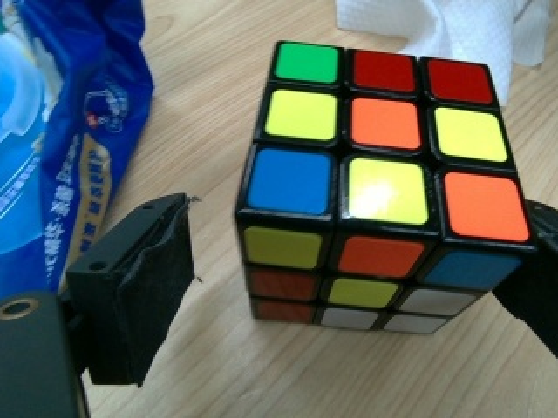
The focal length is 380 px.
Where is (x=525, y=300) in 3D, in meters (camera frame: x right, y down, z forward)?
(0.051, 0.019, 0.076)

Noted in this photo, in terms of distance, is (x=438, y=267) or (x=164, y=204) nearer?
(x=438, y=267)

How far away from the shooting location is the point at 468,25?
0.183 m

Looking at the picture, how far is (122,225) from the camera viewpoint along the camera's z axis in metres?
0.080

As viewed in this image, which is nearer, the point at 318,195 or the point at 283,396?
the point at 318,195

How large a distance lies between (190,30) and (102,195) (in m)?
0.114

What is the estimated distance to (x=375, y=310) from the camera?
0.093 m

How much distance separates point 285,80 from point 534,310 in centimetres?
6.9

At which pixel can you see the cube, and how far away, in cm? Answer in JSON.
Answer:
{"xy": [384, 187], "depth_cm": 6.5}

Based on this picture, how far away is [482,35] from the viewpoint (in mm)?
180

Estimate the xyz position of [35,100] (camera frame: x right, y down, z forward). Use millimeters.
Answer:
(-85, -38, 136)

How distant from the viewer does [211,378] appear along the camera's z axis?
0.106 m

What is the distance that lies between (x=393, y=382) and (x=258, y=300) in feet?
0.149

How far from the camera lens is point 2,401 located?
46 mm

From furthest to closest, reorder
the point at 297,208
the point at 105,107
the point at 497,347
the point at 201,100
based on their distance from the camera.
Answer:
1. the point at 201,100
2. the point at 105,107
3. the point at 497,347
4. the point at 297,208

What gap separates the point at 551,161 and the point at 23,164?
0.200 meters

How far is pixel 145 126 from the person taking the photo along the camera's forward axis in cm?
15.8

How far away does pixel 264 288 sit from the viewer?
0.084 meters
